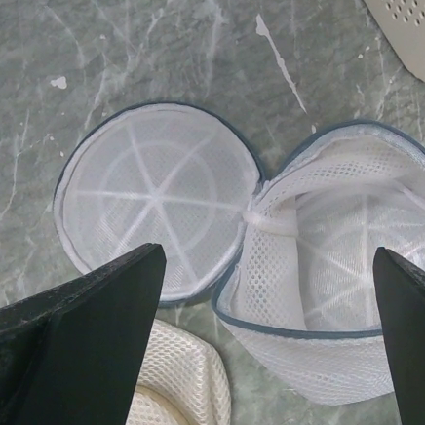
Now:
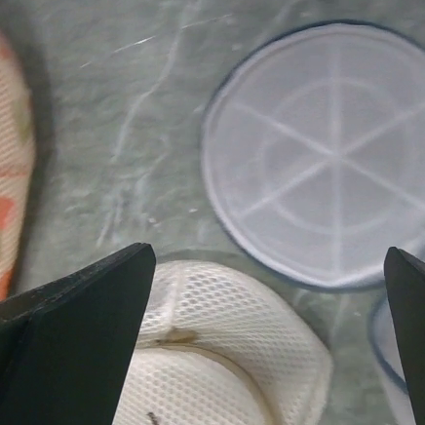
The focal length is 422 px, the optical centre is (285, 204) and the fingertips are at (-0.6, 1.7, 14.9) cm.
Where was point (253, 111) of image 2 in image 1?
[86, 192]
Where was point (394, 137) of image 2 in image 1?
[192, 169]
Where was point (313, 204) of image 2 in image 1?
[153, 237]
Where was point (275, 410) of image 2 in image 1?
[188, 416]
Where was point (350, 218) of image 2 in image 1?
[184, 237]
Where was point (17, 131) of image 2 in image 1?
out of view
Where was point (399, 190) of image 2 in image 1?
[211, 203]
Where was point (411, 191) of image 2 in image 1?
[221, 200]
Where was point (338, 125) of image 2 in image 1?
[148, 176]
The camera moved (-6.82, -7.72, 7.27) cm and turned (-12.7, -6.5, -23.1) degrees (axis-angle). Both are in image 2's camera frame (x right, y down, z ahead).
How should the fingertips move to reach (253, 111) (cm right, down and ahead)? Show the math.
Match in image 1: (86, 192)
Lens distortion: small
Corrected for the turn = (86, 192) rotated by (12.7, 6.5, 23.1) degrees = (172, 32)
Disparity in x = 172 - 253 = -81 px
Pixels from centre = 172 - 285 = -113 px
Depth = (focal length * move right - pixels from centre * move ahead) / disparity = (422 * (-6.82) - (-113) * 7.27) / (-81) = (-2878.04 - (-821.51)) / (-81) = -2056.53 / (-81) = 25.4 cm
Right of the camera = (x - centre x) * depth / focal length = (253 - 285) * 25.4 / 422 = -1.9 cm
Down from the camera = (y - centre y) * depth / focal length = (111 - 204) * 25.4 / 422 = -5.6 cm
From the fingertips = (right, down, depth) - fingertips = (-1.9, -5.6, 25.4) - (-0.6, 1.7, 14.9) = (-1.3, -7.3, 10.5) cm
Between the fingers? no
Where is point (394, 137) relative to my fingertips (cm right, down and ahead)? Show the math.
Match in image 1: (192, 169)
Lens distortion: small
Corrected for the turn = (192, 169) rotated by (12.7, 6.5, 23.1) degrees = (278, 49)
Disparity in x = 278 - 394 = -116 px
Pixels from centre = 278 - 285 = -7 px
Depth = (focal length * move right - pixels from centre * move ahead) / disparity = (422 * (-6.82) - (-7) * 7.27) / (-116) = (-2878.04 - (-50.89)) / (-116) = -2827.15 / (-116) = 24.4 cm
Right of the camera = (x - centre x) * depth / focal length = (394 - 285) * 24.4 / 422 = 6.3 cm
Down from the camera = (y - centre y) * depth / focal length = (137 - 204) * 24.4 / 422 = -3.9 cm
From the fingertips = (right, down, depth) - fingertips = (6.3, -3.9, 24.4) - (-0.6, 1.7, 14.9) = (6.9, -5.6, 9.5) cm
Between the fingers? no
